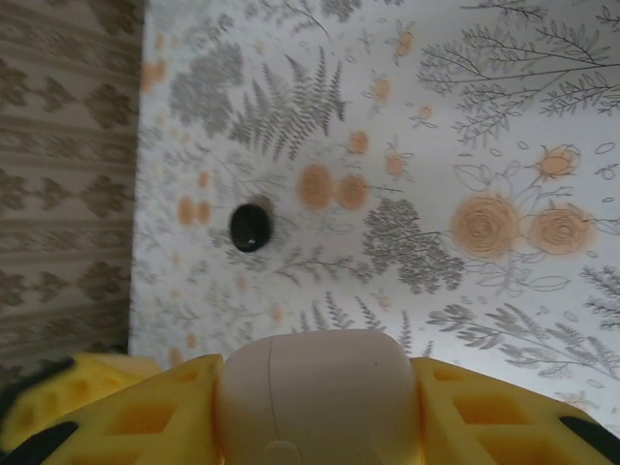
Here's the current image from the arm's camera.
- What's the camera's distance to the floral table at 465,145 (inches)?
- Roughly 9.7 in from the viewpoint.
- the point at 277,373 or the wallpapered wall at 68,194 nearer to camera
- The point at 277,373 is in front.
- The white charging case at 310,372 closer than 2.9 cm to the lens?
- Nope.
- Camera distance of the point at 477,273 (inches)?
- 9.6 in.
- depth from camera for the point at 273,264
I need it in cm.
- Looks like 37.3 cm.
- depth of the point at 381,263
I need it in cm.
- Its depth is about 29.2 cm.
